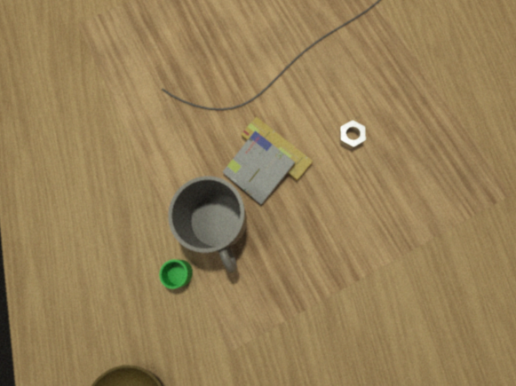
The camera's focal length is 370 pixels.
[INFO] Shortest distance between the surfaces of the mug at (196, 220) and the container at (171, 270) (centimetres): 2.6 cm
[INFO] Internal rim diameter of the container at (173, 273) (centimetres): 3.0 cm
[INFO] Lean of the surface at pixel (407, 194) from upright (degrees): 90 deg
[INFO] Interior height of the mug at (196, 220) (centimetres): 7.4 cm
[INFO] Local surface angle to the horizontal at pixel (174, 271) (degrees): 1 deg
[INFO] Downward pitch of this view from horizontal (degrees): 79 deg
